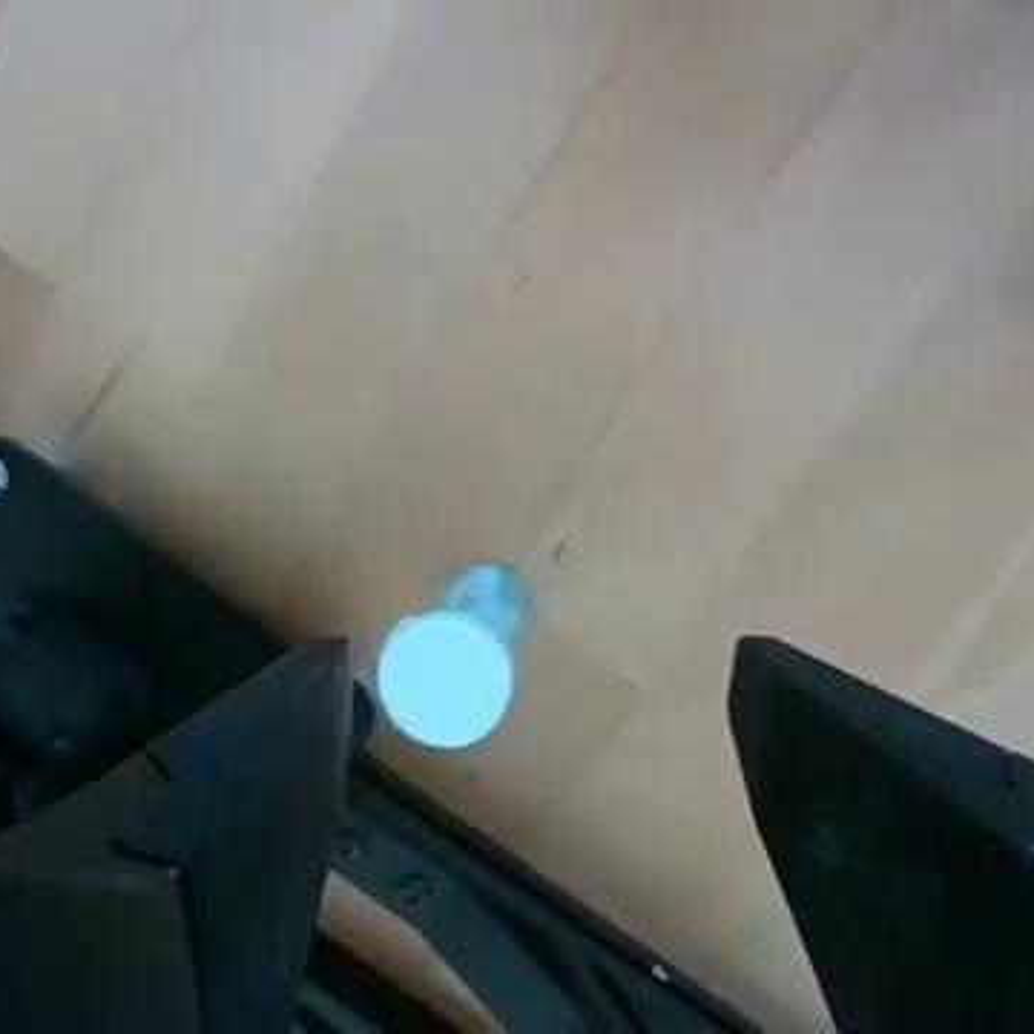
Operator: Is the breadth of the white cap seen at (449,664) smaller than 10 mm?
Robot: no
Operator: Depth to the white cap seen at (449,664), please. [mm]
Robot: 185
